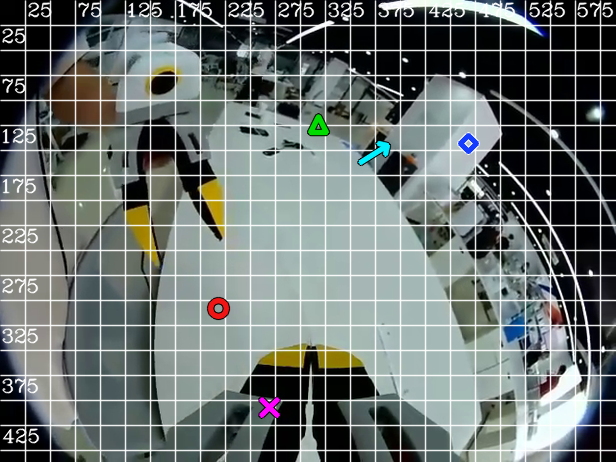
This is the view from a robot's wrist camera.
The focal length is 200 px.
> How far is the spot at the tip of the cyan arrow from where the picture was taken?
2.95 meters
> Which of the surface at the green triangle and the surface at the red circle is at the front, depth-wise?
the surface at the red circle
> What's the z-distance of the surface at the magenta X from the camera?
0.05 meters
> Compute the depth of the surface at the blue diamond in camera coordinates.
2.05 meters
